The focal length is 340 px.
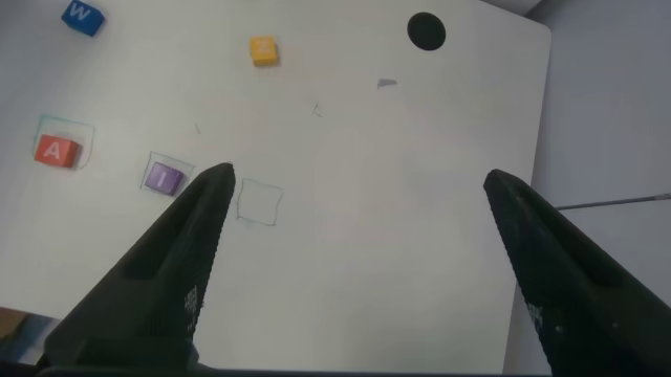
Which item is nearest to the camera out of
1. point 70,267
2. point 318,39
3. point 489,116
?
point 70,267

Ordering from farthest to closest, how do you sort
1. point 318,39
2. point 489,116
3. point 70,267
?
point 489,116 > point 318,39 > point 70,267

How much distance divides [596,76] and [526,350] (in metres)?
0.37

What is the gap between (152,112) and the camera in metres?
0.40

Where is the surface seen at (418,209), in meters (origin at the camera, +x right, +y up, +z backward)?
(0.114, -0.023, -0.452)

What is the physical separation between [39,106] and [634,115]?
675 mm

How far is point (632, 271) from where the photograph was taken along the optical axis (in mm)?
352

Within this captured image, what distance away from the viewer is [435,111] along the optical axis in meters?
0.47

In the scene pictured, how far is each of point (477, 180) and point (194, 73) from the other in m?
0.40

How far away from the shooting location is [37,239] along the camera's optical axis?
0.37 m

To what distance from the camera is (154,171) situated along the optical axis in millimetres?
385

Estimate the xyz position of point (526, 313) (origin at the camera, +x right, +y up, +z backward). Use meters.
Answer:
(0.265, -0.166, -0.462)

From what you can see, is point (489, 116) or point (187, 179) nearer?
point (187, 179)

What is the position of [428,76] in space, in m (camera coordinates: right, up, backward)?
(0.134, 0.163, -0.480)

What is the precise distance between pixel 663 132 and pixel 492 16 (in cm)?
28.1

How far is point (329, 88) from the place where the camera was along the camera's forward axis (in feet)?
1.48

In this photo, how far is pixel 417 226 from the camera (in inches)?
17.67

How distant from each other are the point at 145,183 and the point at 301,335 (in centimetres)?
25.3

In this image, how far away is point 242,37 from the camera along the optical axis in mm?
437

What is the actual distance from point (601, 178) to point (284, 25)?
440 mm

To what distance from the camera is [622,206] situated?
37.4 centimetres

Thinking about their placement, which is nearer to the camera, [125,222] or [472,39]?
[125,222]

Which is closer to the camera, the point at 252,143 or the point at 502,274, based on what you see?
the point at 252,143
